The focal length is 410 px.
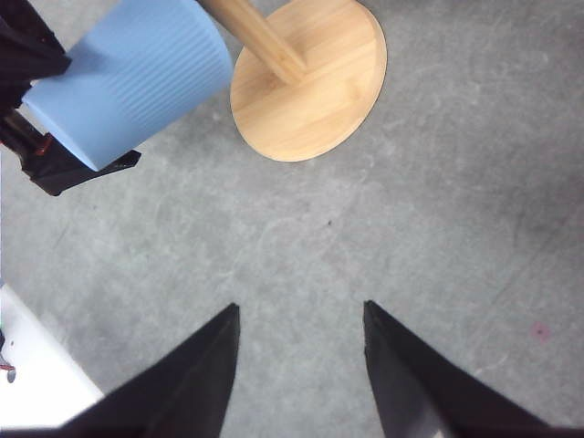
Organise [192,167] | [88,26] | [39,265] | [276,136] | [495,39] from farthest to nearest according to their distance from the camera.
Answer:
[88,26]
[39,265]
[192,167]
[276,136]
[495,39]

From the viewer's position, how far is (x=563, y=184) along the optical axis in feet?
0.845

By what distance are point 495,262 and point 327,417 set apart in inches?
6.38

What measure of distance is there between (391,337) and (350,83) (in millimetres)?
266

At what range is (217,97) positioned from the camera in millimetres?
418

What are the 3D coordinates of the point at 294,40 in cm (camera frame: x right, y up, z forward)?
(-0.5, 15.5, 36.3)

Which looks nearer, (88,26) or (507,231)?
(507,231)

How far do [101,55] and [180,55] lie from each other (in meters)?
0.038

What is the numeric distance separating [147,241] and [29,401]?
0.244 meters

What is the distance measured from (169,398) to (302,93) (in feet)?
1.008

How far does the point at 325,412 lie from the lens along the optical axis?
304 mm

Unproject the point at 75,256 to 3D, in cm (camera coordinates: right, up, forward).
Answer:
(-26.0, -4.5, 48.0)

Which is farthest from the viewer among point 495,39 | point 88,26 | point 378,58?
point 88,26

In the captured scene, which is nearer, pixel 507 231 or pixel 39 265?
pixel 507 231

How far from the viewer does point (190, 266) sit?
39.3 centimetres

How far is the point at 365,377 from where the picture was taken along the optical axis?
0.294 metres

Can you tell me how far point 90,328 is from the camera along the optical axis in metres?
0.444

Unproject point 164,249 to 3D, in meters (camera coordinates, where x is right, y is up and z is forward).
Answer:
(-0.135, -0.032, 0.414)

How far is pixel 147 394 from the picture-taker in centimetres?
7.7

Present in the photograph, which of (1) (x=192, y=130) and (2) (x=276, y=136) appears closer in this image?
(2) (x=276, y=136)

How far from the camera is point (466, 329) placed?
26.9cm

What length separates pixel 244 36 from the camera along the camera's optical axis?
0.289 meters

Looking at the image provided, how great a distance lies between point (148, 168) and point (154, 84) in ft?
0.830
